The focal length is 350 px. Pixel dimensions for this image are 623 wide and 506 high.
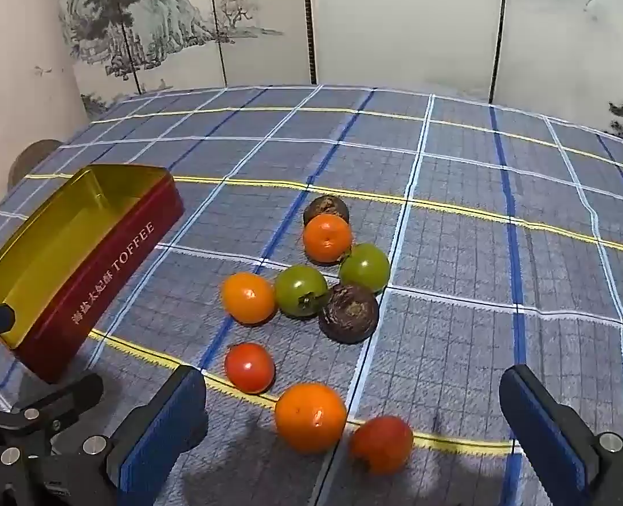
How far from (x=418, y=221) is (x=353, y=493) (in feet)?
0.763

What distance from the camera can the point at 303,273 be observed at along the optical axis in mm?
235

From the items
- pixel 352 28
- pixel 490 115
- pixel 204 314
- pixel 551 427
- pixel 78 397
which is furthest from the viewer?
pixel 352 28

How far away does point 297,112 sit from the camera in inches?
20.55

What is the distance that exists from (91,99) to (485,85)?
1.829 m

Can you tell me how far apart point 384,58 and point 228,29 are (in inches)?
23.50

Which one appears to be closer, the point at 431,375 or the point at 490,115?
the point at 431,375

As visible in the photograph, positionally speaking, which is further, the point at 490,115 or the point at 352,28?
the point at 352,28

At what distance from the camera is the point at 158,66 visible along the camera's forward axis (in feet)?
4.116

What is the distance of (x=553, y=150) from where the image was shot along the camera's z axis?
1.297 feet

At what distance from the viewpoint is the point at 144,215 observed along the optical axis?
0.996ft

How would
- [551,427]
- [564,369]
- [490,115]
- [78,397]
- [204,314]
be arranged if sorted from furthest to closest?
[490,115] → [204,314] → [564,369] → [78,397] → [551,427]

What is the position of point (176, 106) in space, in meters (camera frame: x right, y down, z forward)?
(-0.279, -0.295, 0.634)

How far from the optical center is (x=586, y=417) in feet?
0.515

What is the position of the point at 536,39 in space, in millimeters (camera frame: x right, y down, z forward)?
(517, -526, 600)

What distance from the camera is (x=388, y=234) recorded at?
302 millimetres

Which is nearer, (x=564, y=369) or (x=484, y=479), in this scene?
(x=484, y=479)

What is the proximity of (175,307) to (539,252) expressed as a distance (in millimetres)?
314

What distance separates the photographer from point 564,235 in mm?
277

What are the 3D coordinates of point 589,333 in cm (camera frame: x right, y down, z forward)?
(20.6, 6.0, 19.8)

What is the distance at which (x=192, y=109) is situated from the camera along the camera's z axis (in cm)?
60.2

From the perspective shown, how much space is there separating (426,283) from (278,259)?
12.1 cm

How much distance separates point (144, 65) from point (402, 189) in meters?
1.457
